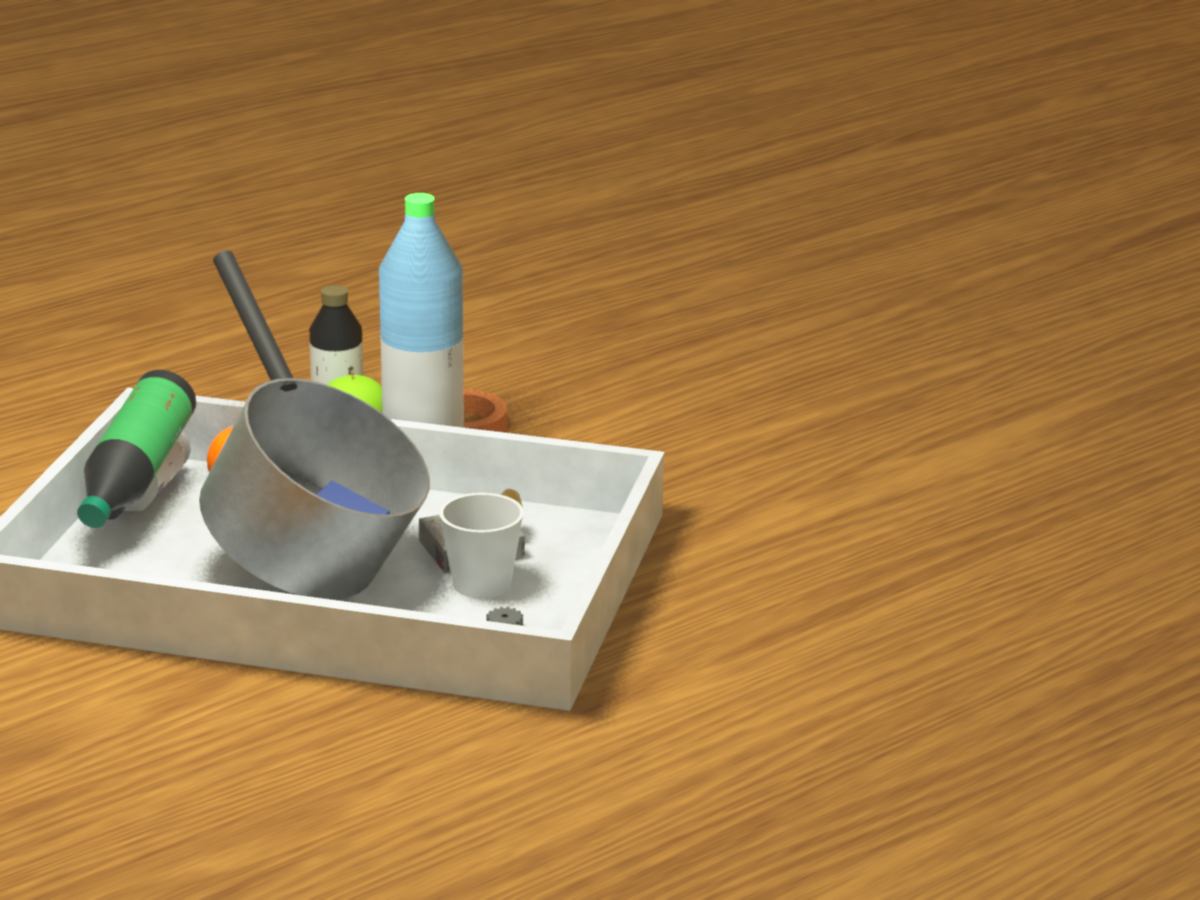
From the lens, the bottle at <135, 444> is about 2.53 meters away.
Straight-line distance, the spot at <496, 574> to the cup at <481, 542>: 0.04 meters.
The distance between the lens and the cup at <481, 542> is 2.44 meters.
Looking through the camera, the pot at <314, 455> is about 2.57 meters away.
The spot at <91, 622> appears at a camera distance of 2.39 meters.
The distance between the lens and the spot at <121, 311> is 3.12 meters.
